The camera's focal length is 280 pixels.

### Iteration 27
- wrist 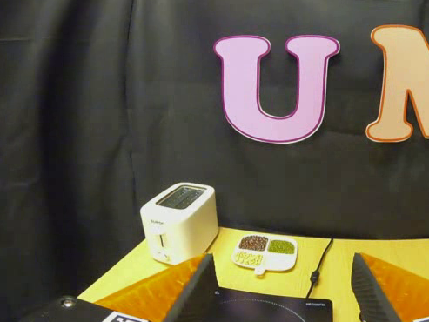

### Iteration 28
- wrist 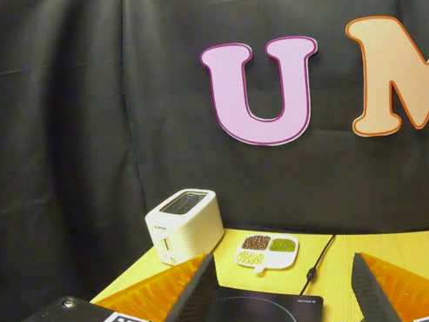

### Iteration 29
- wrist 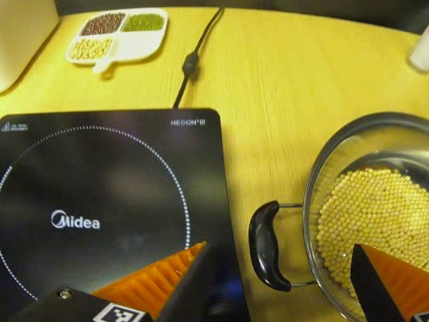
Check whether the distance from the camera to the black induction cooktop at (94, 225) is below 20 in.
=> yes
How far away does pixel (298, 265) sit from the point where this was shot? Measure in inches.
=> 9.4 in
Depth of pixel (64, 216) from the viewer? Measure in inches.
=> 8.4 in
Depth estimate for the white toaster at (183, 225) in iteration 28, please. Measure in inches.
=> 24.3 in
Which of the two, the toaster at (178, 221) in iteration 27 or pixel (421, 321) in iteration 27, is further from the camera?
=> the toaster at (178, 221) in iteration 27
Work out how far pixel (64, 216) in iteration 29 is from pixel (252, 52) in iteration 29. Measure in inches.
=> 14.0 in
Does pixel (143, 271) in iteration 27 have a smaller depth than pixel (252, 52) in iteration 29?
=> no
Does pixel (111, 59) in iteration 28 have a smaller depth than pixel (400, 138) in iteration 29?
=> no
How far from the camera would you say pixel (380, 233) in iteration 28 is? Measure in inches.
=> 25.6 in
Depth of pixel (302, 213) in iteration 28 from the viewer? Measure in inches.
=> 28.6 in
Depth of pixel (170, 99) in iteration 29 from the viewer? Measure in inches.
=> 13.4 in
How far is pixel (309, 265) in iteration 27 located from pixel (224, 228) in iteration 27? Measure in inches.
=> 11.3 in
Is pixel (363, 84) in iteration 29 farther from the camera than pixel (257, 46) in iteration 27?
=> no
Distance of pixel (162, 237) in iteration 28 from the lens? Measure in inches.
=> 24.5 in
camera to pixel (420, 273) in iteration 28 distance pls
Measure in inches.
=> 17.9 in
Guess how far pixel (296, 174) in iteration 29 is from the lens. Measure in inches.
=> 11.6 in
